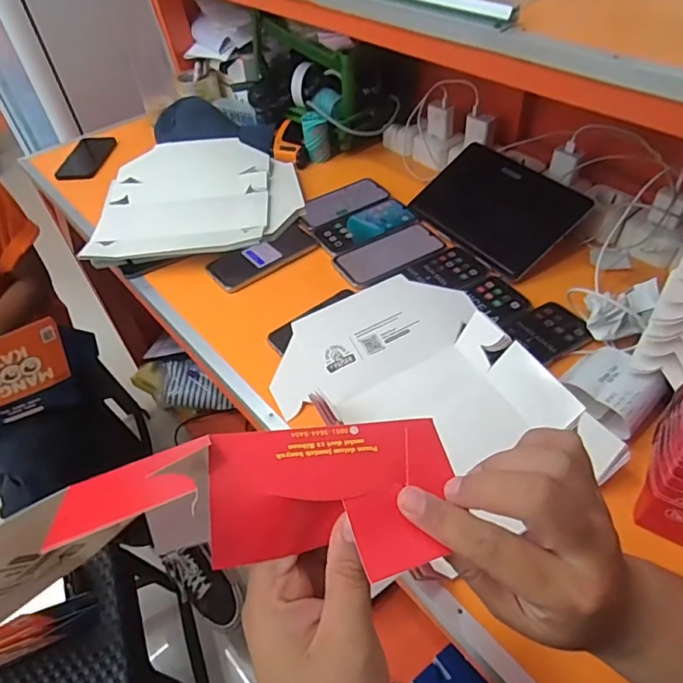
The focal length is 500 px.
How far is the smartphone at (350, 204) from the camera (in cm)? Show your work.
Edge pixels: (301, 219), (381, 186)
Physical span parallel to the image plane ~ 15.4 cm
Apparent span = sqrt((381 - 301)**2 + (219 - 186)**2) = 87 px
Distance from the camera = focal length * physical span / apparent span = 500 * 15.4 / 87 = 88.5 cm
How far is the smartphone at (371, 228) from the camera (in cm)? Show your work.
Edge pixels: (319, 244), (407, 208)
Physical span parallel to the image plane ~ 15.8 cm
Apparent span = sqrt((407 - 319)**2 + (244 - 208)**2) = 95 px
Distance from the camera = focal length * physical span / apparent span = 500 * 15.8 / 95 = 83.2 cm
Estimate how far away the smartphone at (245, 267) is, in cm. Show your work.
Edge pixels: (214, 280), (308, 234)
Physical span parallel to the image plane ~ 16.6 cm
Apparent span = sqrt((308 - 214)**2 + (280 - 234)**2) = 105 px
Distance from the camera = focal length * physical span / apparent span = 500 * 16.6 / 105 = 79.0 cm
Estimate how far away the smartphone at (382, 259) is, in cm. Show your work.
Edge pixels: (343, 275), (436, 236)
Physical span parallel to the image plane ~ 15.9 cm
Apparent span = sqrt((436 - 343)**2 + (275 - 236)**2) = 101 px
Distance from the camera = focal length * physical span / apparent span = 500 * 15.9 / 101 = 78.7 cm
